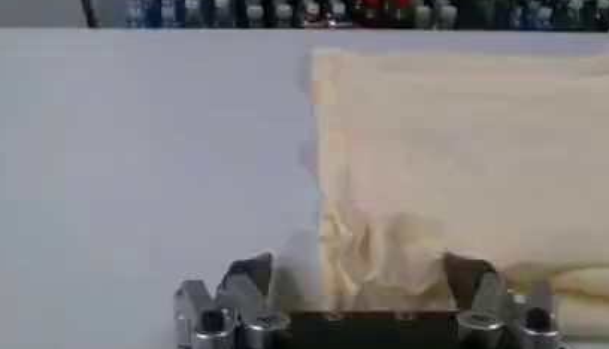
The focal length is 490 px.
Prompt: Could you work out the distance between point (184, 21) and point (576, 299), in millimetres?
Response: That's roughly 1166mm.

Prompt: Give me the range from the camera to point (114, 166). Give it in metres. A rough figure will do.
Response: Roughly 0.31m.

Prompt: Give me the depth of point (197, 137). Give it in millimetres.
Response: Looks like 334mm.

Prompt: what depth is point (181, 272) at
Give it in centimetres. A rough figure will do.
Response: Around 24cm.

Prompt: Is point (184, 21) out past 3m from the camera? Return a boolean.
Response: False

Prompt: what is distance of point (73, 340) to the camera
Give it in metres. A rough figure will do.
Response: Roughly 0.21m.

